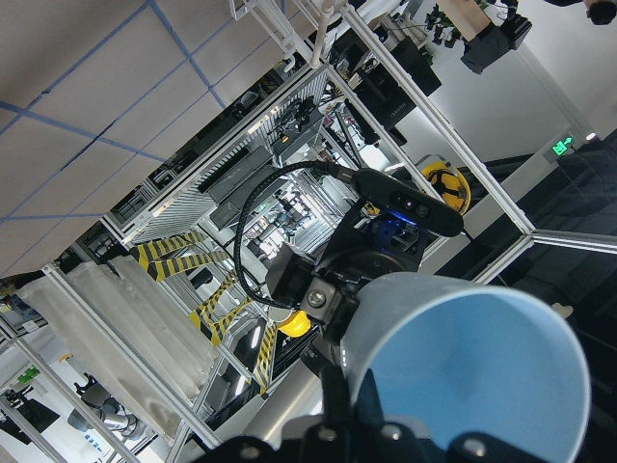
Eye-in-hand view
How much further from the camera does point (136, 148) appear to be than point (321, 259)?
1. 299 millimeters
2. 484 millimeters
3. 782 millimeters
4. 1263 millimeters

3

